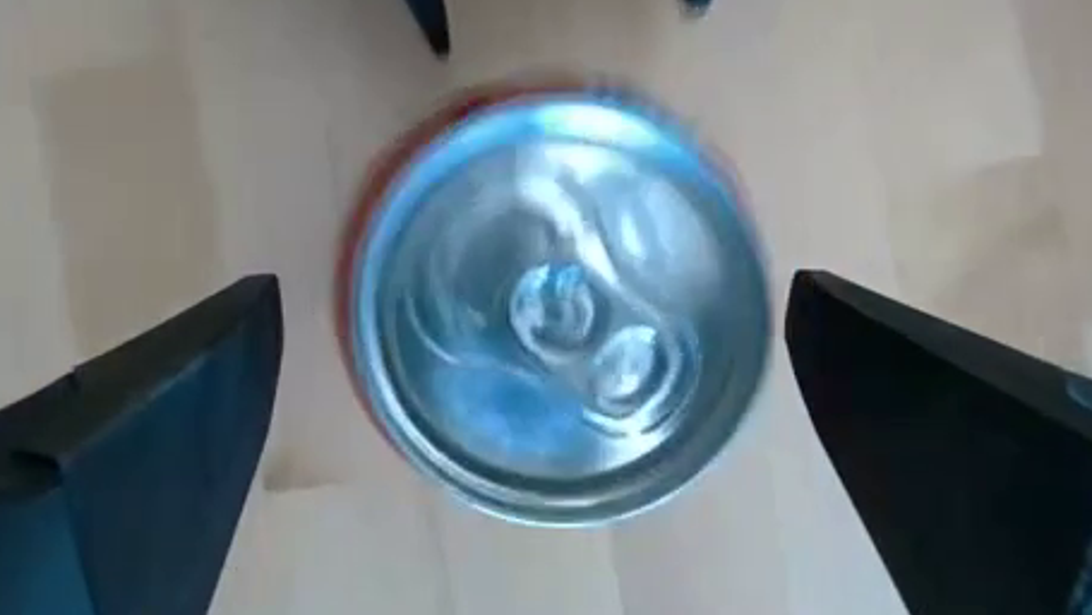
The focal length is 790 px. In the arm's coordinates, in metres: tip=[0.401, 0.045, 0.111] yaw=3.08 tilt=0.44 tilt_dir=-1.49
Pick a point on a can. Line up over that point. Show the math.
Can: at (555, 296)
Where the gripper would land: (544, 327)
Offset right in the picture ≈ 0.001 m
Offset up in the picture ≈ 0.004 m
Picture right, in the arm's axes = (cos(yaw), sin(yaw)) = (cos(3.08), sin(3.08)) = (-0.998, 0.062)
Picture up, in the arm's axes = (-sin(yaw), cos(yaw)) = (-0.062, -0.998)
Move = offset right · picture right + offset up · picture up = 0.001 · (-0.998, 0.062) + 0.004 · (-0.062, -0.998) = (-0.001, -0.004) m
Goal = tip + move = (0.401, 0.045) + (-0.001, -0.004) = (0.400, 0.041) m
Distance to move = √((-0.001)² + (-0.004)²) = 0.004 m
Lined up before moving (within 0.02 m)? 0.004 < 0.02, so yes
